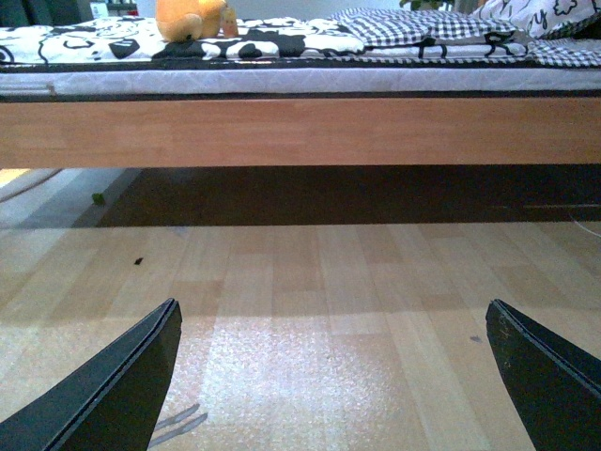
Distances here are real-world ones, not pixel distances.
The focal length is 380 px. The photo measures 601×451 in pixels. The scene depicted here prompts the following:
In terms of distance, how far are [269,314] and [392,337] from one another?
0.282 m

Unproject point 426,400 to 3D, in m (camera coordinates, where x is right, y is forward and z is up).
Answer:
(0.228, 0.673, -0.310)

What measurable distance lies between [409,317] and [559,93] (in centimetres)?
65.4

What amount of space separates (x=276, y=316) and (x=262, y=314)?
0.034 meters

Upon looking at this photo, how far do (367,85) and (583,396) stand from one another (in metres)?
0.893

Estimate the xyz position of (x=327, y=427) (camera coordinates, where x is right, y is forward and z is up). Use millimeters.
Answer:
(45, 631, -336)

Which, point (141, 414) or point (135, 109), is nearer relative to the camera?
point (141, 414)

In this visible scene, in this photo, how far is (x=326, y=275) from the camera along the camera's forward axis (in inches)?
39.15

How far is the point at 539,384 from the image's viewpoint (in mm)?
83

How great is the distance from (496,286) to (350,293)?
1.229 ft

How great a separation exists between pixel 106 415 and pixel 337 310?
84.3 centimetres

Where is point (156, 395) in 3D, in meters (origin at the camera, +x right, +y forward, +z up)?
(-0.034, 0.087, -0.039)

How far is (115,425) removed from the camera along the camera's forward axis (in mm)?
72

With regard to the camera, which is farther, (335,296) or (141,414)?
(335,296)

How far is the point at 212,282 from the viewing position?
0.972 metres

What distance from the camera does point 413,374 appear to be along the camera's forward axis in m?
0.726

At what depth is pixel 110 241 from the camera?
44.08 inches

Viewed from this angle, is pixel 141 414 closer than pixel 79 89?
Yes

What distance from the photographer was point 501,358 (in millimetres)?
95

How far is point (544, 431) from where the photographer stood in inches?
3.26

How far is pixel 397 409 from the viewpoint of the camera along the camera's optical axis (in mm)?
660
